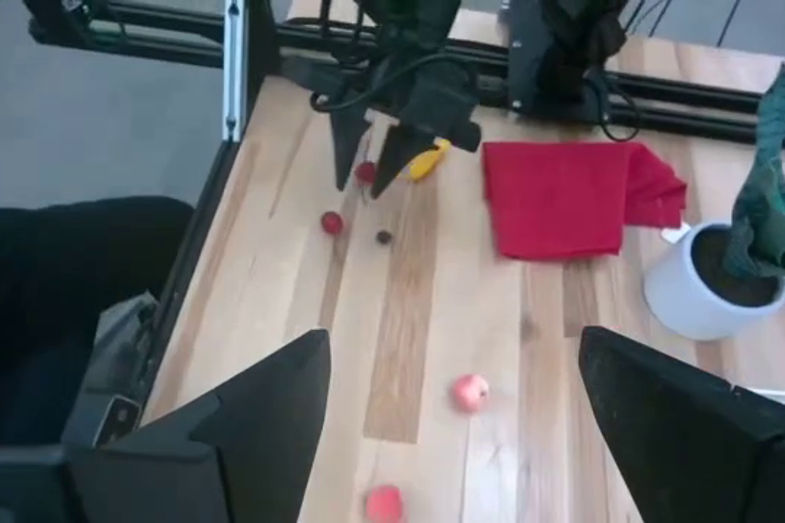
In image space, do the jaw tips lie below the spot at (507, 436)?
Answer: no
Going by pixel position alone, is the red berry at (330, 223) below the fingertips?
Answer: no
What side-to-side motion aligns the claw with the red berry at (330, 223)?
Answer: left by 9 centimeters
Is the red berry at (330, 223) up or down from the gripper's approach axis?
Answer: down
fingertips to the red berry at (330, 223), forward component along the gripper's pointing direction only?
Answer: 36 centimeters
